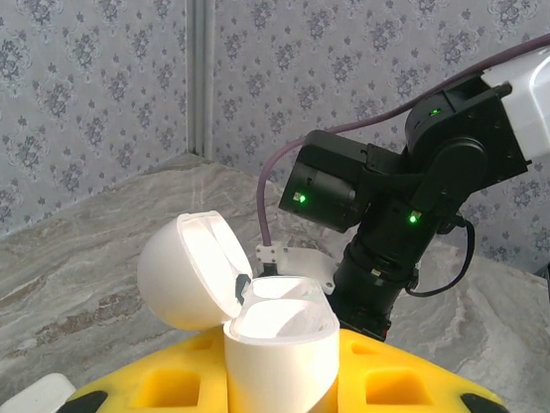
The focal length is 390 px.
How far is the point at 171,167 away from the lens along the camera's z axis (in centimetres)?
79.7

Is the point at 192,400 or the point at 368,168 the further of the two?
the point at 368,168

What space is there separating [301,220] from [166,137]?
36.7cm

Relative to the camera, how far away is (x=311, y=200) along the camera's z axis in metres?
0.28

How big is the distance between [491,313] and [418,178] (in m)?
0.38

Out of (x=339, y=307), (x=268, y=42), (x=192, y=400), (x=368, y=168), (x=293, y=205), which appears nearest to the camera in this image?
(x=192, y=400)

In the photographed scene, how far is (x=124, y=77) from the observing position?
26.76 inches

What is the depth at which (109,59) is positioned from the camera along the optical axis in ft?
2.09

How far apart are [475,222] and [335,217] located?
1.723 feet

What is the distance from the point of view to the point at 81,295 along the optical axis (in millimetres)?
469

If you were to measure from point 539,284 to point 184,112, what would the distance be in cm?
73.9

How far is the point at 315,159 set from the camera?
0.28 m

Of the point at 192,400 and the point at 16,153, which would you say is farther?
the point at 16,153

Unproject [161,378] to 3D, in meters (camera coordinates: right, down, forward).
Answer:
(-0.020, 0.030, 0.067)

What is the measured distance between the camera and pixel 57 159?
24.07 inches

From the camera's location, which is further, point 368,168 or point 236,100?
point 236,100

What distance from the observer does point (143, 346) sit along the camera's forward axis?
418 millimetres

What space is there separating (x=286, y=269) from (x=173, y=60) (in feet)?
1.99

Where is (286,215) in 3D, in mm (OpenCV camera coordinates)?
(20, 16, 685)

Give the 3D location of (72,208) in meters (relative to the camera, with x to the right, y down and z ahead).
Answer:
(-0.329, 0.004, 0.627)

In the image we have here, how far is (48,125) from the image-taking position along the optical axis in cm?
57.9

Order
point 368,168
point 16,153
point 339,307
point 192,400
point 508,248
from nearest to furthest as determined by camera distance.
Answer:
point 192,400, point 368,168, point 339,307, point 16,153, point 508,248

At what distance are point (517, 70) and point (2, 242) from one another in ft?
2.03
